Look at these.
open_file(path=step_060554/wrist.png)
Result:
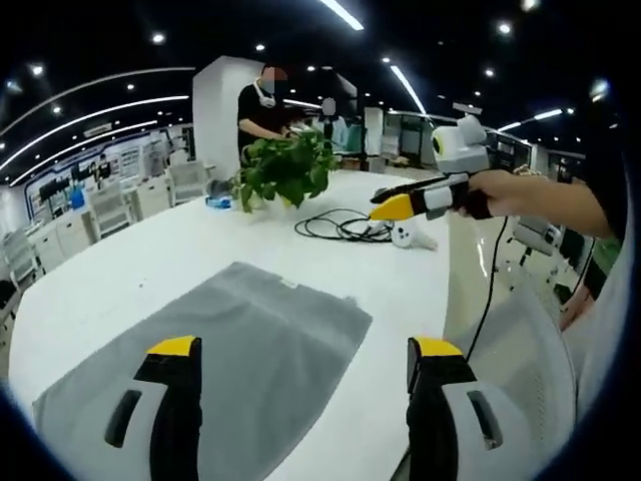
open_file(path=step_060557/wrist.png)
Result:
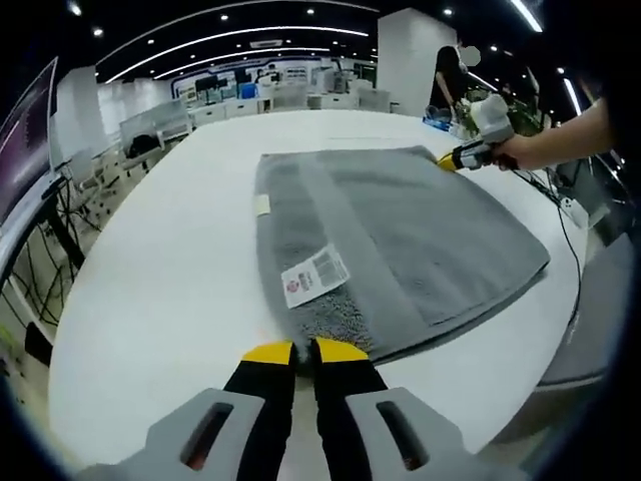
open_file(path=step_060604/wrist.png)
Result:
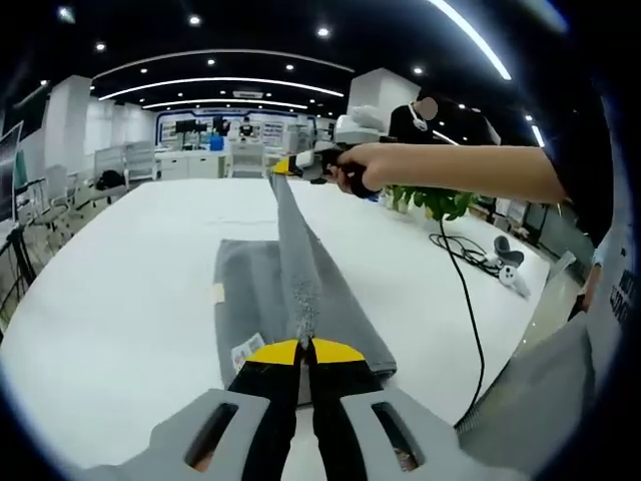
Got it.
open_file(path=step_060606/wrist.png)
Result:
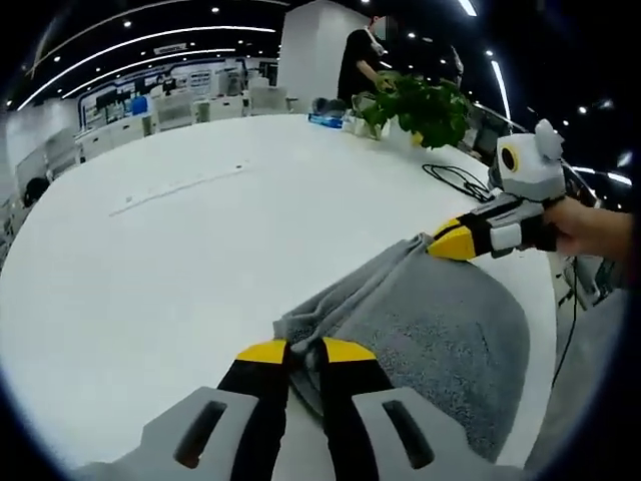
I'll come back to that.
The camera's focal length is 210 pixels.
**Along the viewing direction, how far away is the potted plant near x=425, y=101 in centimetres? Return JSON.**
{"answer_cm": 43}

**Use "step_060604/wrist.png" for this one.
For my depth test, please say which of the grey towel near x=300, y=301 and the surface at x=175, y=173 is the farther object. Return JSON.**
{"answer": "surface at x=175, y=173"}

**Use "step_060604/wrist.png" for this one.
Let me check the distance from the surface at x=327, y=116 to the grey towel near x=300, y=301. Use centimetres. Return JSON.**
{"answer_cm": 675}

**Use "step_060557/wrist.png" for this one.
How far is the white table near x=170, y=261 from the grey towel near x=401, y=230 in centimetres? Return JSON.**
{"answer_cm": 23}

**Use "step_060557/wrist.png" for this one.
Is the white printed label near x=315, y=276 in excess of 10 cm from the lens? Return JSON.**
{"answer": true}

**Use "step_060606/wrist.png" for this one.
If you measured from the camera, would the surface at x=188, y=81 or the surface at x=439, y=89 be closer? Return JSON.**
{"answer": "surface at x=439, y=89"}

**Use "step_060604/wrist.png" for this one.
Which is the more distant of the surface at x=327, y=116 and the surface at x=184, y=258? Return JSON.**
{"answer": "surface at x=327, y=116"}

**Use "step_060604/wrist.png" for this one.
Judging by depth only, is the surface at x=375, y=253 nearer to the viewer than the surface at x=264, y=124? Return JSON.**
{"answer": true}

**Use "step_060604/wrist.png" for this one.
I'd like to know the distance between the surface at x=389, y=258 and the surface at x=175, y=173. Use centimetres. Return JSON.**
{"answer_cm": 274}

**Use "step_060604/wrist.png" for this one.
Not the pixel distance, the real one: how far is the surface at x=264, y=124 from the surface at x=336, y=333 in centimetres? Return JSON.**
{"answer_cm": 651}

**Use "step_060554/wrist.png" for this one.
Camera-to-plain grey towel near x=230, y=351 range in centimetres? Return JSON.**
{"answer_cm": 27}

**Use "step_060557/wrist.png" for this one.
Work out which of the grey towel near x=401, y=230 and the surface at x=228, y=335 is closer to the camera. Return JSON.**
{"answer": "surface at x=228, y=335"}

